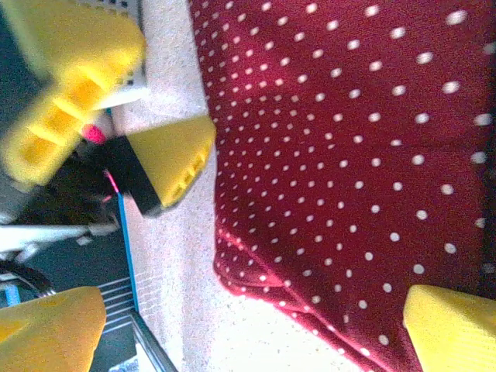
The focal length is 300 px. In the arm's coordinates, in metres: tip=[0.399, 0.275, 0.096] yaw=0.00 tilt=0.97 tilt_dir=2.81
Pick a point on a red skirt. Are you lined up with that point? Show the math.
Red skirt: at (349, 155)
Spot straight below the gripper: (378, 250)
Error right in the image ≈ -0.023 m
Error up in the image ≈ 0.039 m
Image right, in the arm's axes = (cos(yaw), sin(yaw)) = (cos(0.00), sin(0.00)) = (1.000, 0.000)
Image up, in the arm's axes = (-sin(yaw), cos(yaw)) = (0.000, 1.000)
Move = error right × image right + error up × image up = -0.023 × (1.000, 0.000) + 0.039 × (0.000, 1.000) = (-0.023, 0.039) m
Goal = tip + move = (0.399, 0.275) + (-0.023, 0.039) = (0.376, 0.314) m
Distance to move = √((-0.023)² + 0.039²) = 0.045 m
Lined up (within 0.02 m)? 0.045 ≥ 0.02, so no
